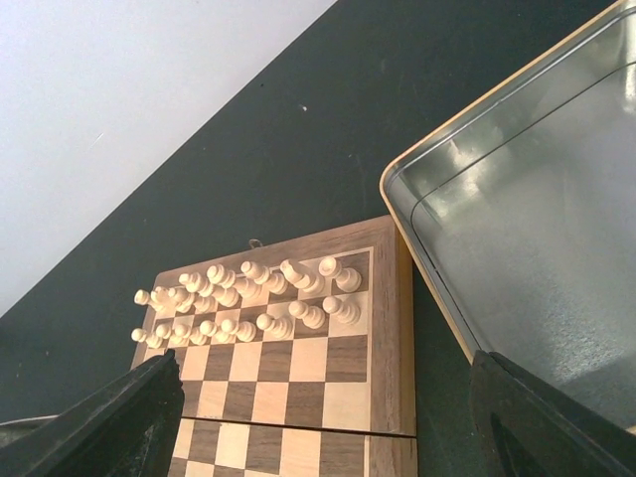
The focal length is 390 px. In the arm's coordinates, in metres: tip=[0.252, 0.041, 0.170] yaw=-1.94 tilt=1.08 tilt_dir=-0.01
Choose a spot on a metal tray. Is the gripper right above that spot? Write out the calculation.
Metal tray: at (511, 203)
Where the gripper would land: (488, 423)
Gap right in the picture ≈ 0.042 m
Gap up in the picture ≈ 0.131 m
Picture right, in the arm's axes = (cos(yaw), sin(yaw)) = (cos(-1.94), sin(-1.94)) = (-0.361, -0.933)
Picture up, in the arm's axes = (-sin(yaw), cos(yaw)) = (0.933, -0.361)
Move = gap right × picture right + gap up × picture up = 0.042 × (-0.361, -0.933) + 0.131 × (0.933, -0.361) = (0.107, -0.086) m
Goal = tip + move = (0.252, 0.041) + (0.107, -0.086) = (0.359, -0.045) m
Distance to move = √(0.107² + (-0.086)²) = 0.137 m
Lined up (within 0.02 m)? 0.137 ≥ 0.02, so no
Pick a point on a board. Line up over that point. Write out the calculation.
Board: at (213, 449)
Where the gripper would land: (488, 423)
Gap right in the picture ≈ -0.192 m
Gap up in the picture ≈ -0.012 m
Picture right, in the arm's axes = (cos(yaw), sin(yaw)) = (cos(-1.94), sin(-1.94)) = (-0.361, -0.933)
Picture up, in the arm's axes = (-sin(yaw), cos(yaw)) = (0.933, -0.361)
Move = gap right × picture right + gap up × picture up = -0.192 × (-0.361, -0.933) + (-0.012) × (0.933, -0.361) = (0.058, 0.183) m
Goal = tip + move = (0.252, 0.041) + (0.058, 0.183) = (0.310, 0.224) m
Distance to move = √(0.058² + 0.183²) = 0.192 m
Lined up before the move (within 0.02 m)? 0.192 ≥ 0.02, so no
